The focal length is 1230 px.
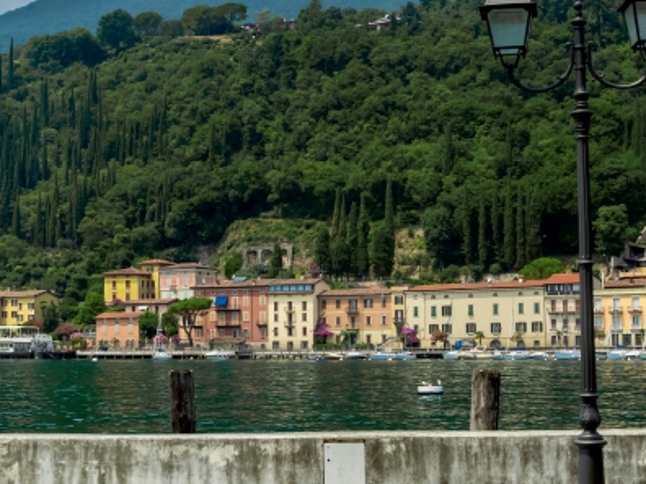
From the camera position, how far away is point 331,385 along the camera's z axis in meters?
76.7

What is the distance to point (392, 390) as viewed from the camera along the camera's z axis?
2769 inches

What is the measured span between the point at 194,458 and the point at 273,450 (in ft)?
2.36

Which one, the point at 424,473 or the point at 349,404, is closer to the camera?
the point at 424,473

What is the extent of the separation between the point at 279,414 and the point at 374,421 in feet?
19.8

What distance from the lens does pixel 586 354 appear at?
8.79m

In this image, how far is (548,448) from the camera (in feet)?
36.6

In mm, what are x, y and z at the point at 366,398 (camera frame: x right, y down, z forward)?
(2204, 8024, 63177)

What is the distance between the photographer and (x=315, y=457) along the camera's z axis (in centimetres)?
1109

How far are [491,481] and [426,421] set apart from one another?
36.5m

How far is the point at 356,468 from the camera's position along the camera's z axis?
36.3 feet

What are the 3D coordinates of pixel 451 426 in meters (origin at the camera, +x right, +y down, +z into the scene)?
(4.64, 6.70, 44.95)

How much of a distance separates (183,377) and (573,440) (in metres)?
4.31

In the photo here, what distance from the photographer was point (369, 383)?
3088 inches

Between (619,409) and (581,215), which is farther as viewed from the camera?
(619,409)

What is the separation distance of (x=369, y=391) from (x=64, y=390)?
19.0m

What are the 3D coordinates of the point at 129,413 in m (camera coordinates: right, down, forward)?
(-8.39, 7.44, 53.23)

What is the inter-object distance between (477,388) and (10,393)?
2461 inches

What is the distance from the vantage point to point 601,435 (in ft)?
29.6

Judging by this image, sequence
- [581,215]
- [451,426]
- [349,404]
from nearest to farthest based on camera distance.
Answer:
[581,215] → [451,426] → [349,404]

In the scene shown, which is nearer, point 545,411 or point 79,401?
point 545,411

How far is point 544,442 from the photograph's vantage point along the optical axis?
36.6 ft

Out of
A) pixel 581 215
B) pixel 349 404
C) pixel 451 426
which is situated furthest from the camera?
pixel 349 404
